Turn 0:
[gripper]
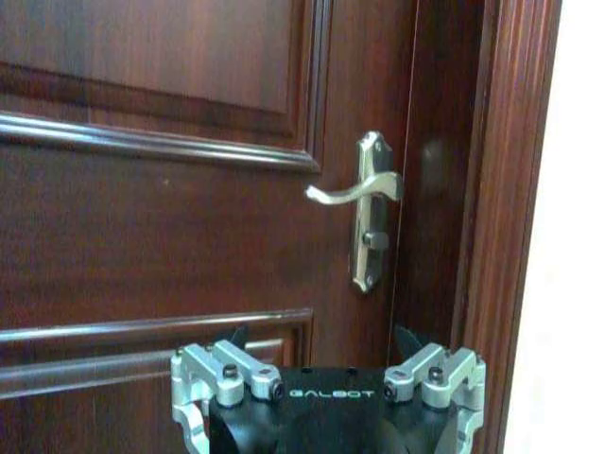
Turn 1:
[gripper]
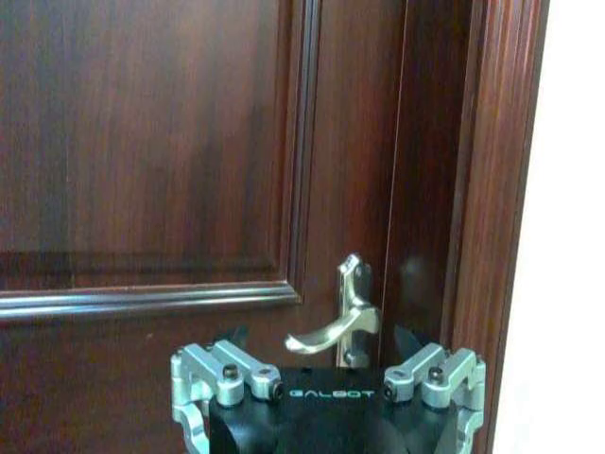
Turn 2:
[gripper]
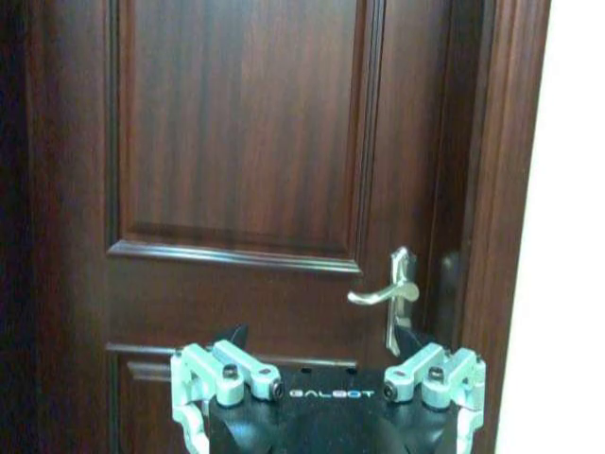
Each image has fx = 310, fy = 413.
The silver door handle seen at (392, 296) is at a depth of 53.8 centimetres.
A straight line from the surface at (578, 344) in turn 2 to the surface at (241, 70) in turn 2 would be 62.1 centimetres long.
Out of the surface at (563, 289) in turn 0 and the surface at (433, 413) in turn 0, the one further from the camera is the surface at (563, 289) in turn 0.
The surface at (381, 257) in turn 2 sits 54.5 centimetres from the camera.
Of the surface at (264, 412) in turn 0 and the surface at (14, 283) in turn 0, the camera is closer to the surface at (264, 412) in turn 0.
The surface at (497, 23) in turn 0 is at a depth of 29.3 centimetres.
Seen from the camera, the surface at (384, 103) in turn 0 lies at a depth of 37.6 centimetres.
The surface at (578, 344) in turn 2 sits 46.8 centimetres from the camera.
